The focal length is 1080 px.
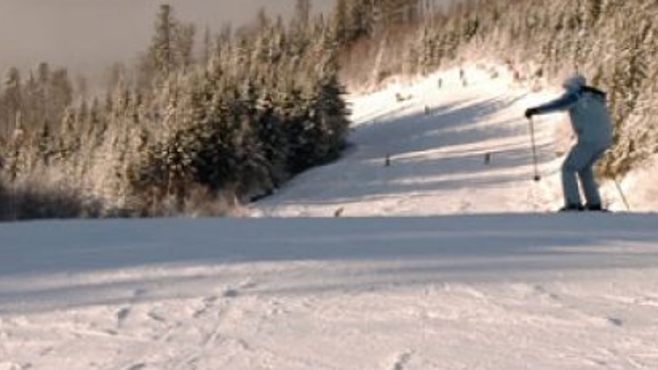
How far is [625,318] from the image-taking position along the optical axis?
5496 millimetres

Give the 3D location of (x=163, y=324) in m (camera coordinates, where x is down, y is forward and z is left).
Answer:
(0.71, 5.65, 0.83)

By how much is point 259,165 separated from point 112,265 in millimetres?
56490

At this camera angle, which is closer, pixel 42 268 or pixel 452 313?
pixel 452 313

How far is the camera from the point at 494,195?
53646mm

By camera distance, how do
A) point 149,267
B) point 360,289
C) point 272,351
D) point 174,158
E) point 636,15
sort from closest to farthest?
point 272,351 < point 360,289 < point 149,267 < point 174,158 < point 636,15

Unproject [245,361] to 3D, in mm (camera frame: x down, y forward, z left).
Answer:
(771, 4823, 361)

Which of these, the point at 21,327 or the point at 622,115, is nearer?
the point at 21,327

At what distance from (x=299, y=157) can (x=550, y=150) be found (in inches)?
665

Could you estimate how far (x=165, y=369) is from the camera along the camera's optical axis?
4743 millimetres

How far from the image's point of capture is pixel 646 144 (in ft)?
186

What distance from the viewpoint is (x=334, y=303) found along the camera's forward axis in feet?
19.7

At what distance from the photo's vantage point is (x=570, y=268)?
7013mm

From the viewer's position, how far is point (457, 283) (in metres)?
6.53

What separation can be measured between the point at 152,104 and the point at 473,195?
3064 centimetres

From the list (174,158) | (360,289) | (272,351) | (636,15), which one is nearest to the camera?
(272,351)

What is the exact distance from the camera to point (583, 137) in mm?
12968

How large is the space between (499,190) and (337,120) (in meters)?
21.1

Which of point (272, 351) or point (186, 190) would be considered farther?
point (186, 190)

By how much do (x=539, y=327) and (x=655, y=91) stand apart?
57.9m

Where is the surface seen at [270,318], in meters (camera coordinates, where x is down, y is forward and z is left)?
(0.69, 5.71, 0.30)

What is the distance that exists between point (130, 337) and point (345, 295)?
1.36 m

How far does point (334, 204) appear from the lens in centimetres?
5678
